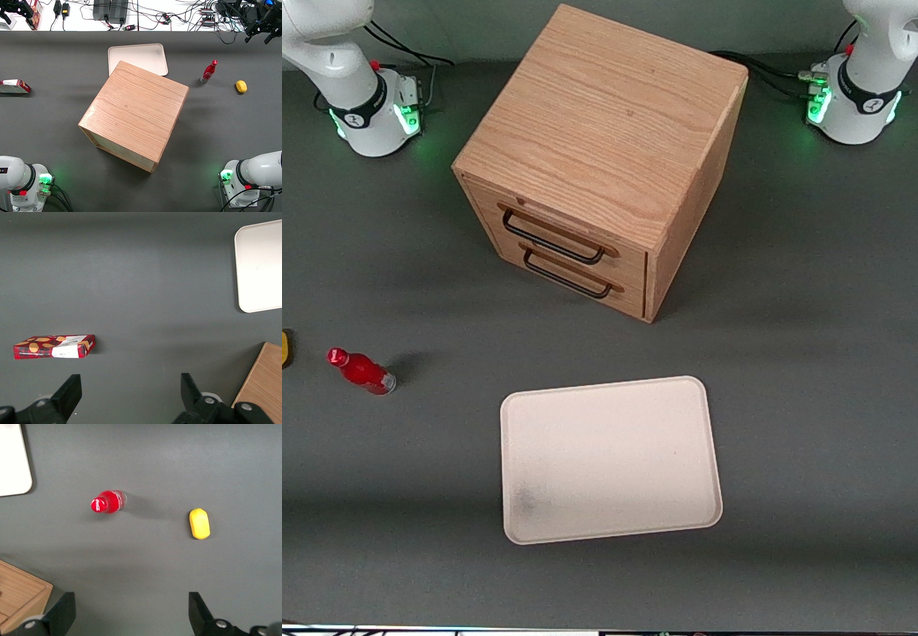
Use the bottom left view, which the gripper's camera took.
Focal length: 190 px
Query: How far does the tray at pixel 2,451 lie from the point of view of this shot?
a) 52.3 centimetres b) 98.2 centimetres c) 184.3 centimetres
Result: a)
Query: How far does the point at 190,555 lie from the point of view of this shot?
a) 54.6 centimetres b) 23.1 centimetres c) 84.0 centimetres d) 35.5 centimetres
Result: a)
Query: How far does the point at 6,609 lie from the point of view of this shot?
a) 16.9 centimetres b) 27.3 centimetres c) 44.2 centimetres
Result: c)
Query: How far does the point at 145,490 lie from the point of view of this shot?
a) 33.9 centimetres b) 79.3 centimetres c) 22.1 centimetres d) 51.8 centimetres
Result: d)
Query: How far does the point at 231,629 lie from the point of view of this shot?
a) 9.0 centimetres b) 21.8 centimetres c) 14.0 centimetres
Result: a)
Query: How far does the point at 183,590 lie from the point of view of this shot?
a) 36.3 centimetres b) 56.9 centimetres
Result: b)
